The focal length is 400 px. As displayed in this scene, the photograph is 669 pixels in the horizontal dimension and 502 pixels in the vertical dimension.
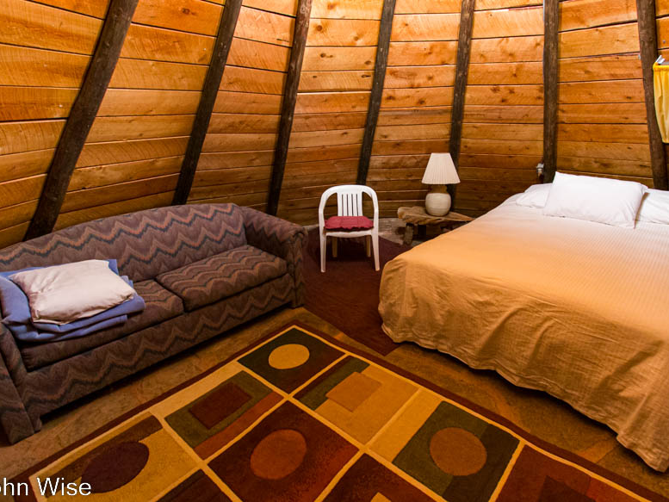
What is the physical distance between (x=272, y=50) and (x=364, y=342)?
1995mm

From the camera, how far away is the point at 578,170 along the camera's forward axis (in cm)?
327

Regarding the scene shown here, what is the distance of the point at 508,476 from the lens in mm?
1430

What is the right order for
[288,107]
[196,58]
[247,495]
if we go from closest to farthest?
1. [247,495]
2. [196,58]
3. [288,107]

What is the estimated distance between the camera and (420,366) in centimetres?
207

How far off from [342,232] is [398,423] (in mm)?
1712

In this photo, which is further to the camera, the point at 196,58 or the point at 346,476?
the point at 196,58

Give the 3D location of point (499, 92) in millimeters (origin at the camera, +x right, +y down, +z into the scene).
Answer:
(1333, -1274, 3118)

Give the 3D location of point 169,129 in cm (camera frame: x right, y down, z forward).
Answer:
(-106, -78, 265)

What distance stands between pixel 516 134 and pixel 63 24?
3.14 meters

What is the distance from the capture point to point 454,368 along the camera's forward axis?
2.04 metres

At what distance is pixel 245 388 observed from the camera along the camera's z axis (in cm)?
196

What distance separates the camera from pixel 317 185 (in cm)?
386

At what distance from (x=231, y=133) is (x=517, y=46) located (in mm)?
2211

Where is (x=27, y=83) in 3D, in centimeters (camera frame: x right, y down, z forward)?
(-130, -72, 179)

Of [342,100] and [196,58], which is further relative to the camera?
[342,100]

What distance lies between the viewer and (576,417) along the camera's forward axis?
66.5 inches

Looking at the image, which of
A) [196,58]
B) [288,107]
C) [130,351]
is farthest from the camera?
[288,107]

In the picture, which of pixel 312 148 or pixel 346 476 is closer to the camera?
pixel 346 476

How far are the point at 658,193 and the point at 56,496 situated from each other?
12.1ft

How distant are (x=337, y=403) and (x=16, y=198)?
1.95 metres

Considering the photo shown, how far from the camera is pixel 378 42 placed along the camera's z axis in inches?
115

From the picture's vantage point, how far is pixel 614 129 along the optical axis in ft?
9.42
